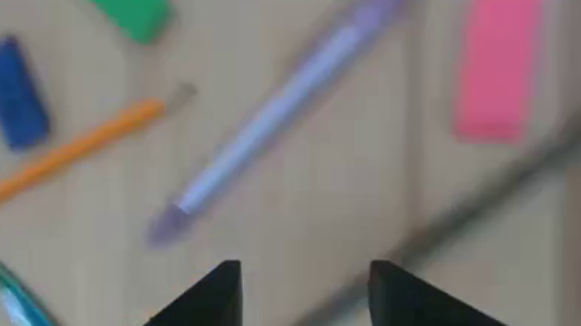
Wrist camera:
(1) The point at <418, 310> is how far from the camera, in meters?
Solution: 0.079 meters
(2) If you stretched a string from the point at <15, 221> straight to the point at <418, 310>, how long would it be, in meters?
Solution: 0.193 meters
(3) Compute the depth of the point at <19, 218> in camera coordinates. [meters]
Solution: 0.205 meters
